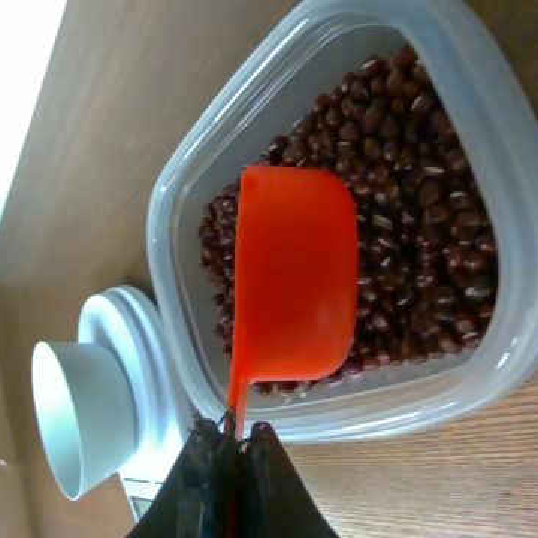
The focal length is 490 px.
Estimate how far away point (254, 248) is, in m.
0.098
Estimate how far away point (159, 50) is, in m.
0.348
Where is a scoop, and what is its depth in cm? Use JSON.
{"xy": [295, 256], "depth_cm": 9.9}
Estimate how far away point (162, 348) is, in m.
0.352
